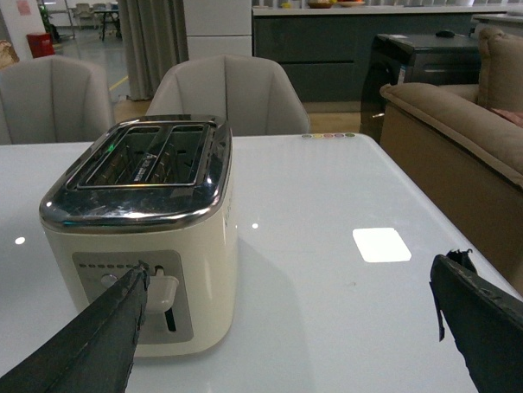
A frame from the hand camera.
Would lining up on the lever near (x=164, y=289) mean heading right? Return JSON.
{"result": false}
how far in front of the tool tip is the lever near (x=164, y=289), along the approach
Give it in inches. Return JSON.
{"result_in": 4.3}
